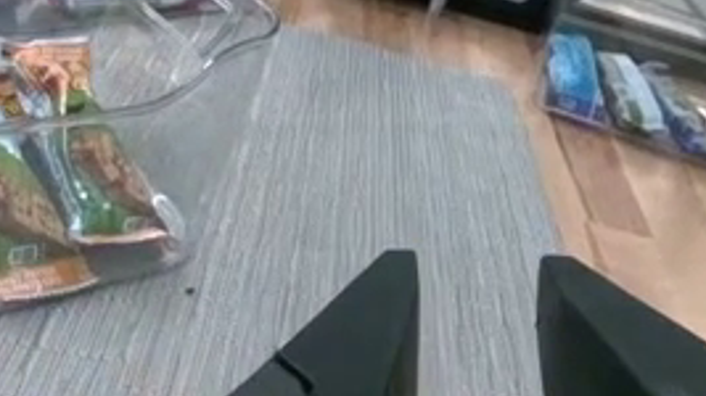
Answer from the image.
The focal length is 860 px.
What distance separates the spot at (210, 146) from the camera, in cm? 43.0 cm
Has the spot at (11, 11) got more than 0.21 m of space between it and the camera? yes
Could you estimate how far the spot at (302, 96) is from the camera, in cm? 54.6 cm
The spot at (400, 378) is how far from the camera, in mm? 82 mm
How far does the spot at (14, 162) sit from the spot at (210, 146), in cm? 10.5 cm
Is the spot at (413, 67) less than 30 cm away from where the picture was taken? no
